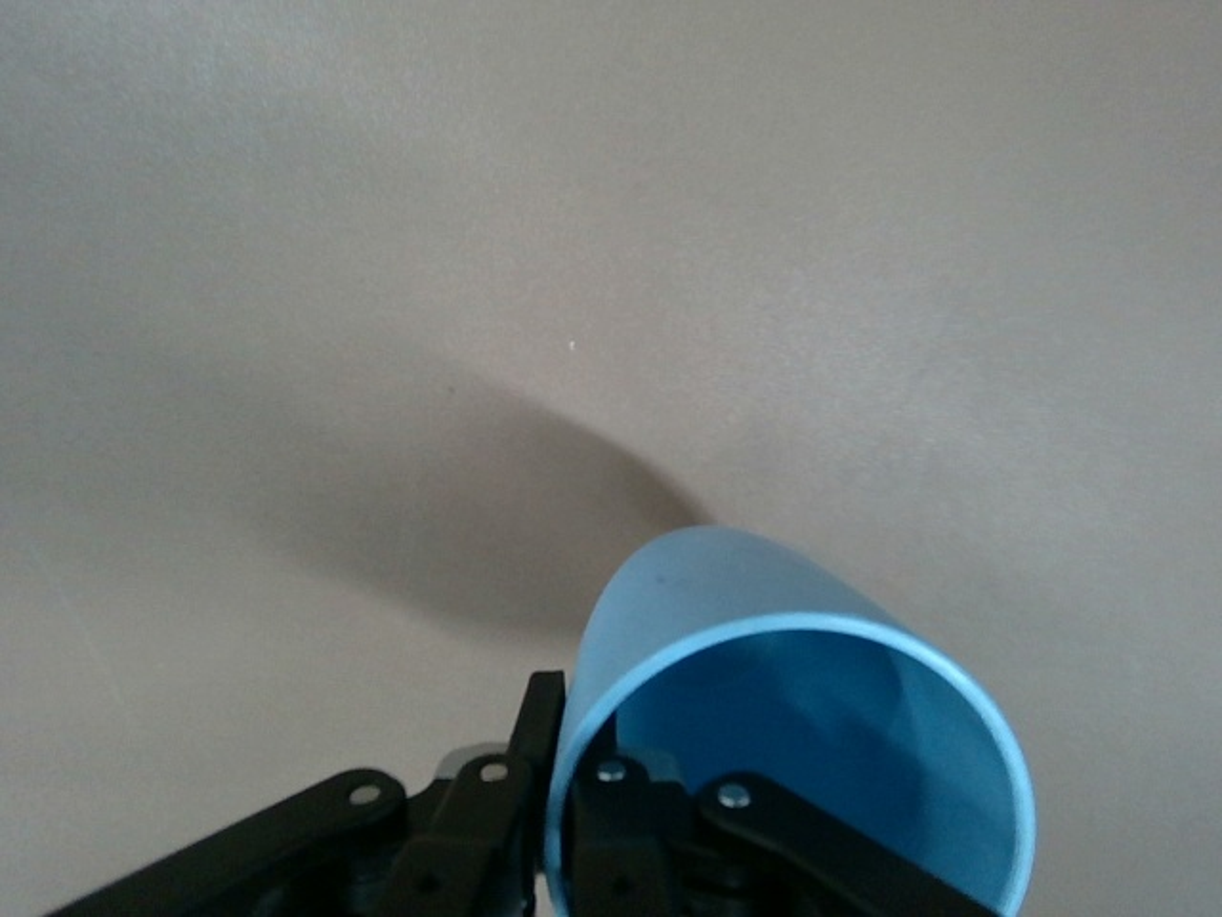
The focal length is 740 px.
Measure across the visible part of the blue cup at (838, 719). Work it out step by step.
True span ≈ 7.2 cm
Edges: (563, 721), (1002, 719)
Apparent span = √((1002 - 563)² + (721 - 719)²) = 439 px
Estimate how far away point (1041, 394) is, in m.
0.226
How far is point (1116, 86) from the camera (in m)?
0.207
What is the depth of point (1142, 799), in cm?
26.6
